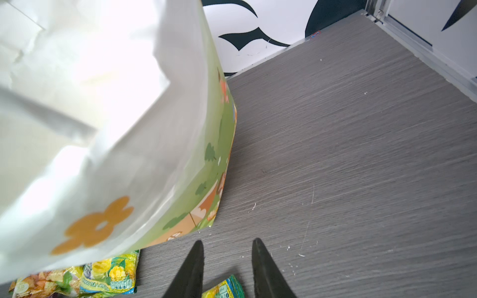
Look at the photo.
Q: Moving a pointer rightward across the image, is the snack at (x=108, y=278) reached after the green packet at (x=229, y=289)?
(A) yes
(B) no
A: B
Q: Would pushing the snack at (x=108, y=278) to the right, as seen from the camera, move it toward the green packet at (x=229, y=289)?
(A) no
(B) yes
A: B
